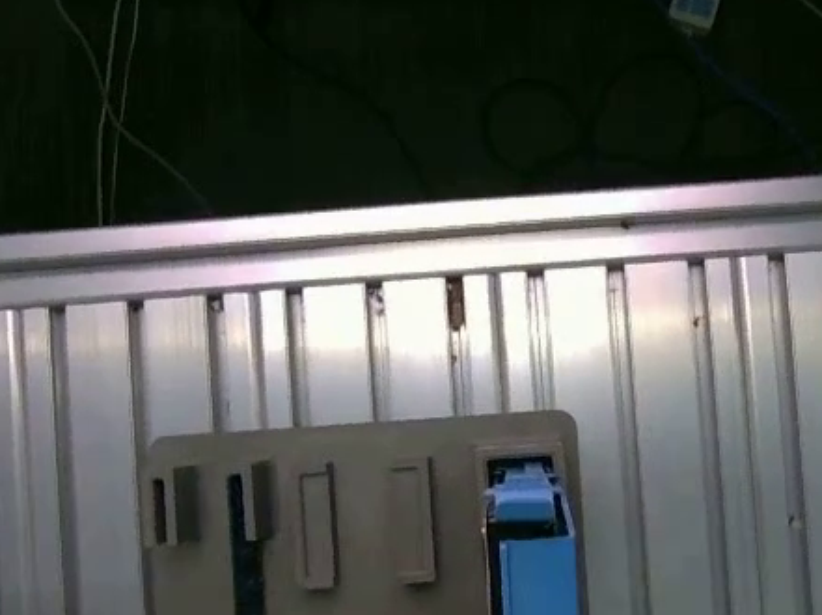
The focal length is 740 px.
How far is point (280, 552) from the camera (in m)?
0.350
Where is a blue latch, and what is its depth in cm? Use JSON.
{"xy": [526, 498], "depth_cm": 19.8}
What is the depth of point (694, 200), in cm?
36.4
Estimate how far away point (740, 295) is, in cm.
36.6
